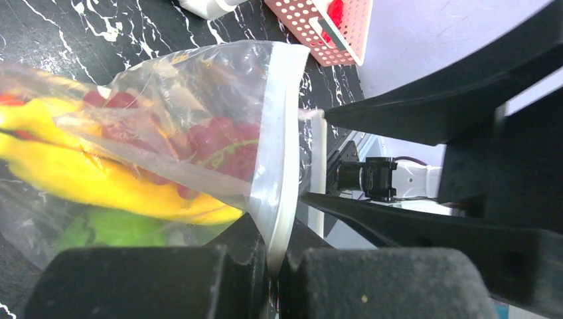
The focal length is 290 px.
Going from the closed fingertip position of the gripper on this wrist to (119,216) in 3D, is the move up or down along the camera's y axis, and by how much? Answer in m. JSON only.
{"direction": "down", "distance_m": 0.023}

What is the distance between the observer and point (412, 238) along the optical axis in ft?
0.386

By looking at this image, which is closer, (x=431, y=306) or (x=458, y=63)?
(x=431, y=306)

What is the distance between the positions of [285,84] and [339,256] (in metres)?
0.082

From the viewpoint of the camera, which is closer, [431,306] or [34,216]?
[431,306]

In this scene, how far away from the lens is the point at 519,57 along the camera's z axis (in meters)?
0.103

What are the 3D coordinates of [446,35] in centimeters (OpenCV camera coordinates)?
(36.8, -27.4, 61.4)

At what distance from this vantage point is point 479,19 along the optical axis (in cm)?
56.9

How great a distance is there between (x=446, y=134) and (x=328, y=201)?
0.261 feet

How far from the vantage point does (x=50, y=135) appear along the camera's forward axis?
20.2cm

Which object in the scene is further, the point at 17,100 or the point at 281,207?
the point at 17,100

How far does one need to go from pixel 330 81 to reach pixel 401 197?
28.0cm

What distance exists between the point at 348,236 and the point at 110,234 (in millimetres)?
573

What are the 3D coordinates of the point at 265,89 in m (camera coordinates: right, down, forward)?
(-0.004, -0.027, 0.105)

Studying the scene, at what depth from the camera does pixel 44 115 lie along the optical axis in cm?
20.3

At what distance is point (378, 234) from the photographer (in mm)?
133

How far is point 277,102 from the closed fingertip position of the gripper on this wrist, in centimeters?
6.1

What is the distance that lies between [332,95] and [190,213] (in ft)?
1.613

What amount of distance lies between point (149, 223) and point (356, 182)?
45.6 centimetres

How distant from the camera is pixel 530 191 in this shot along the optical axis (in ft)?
0.337

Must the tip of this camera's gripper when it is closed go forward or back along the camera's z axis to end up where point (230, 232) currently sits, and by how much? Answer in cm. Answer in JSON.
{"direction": "back", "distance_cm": 6.0}

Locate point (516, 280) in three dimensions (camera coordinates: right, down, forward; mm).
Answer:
(68, 33, 80)

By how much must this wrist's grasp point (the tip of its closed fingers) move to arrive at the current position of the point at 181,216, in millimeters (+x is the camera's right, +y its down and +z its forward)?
(-63, 20, 49)

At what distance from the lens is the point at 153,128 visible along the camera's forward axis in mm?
185

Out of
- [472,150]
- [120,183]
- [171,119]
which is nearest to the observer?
[472,150]

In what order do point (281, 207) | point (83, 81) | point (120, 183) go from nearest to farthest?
1. point (281, 207)
2. point (120, 183)
3. point (83, 81)

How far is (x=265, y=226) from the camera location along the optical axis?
0.292ft
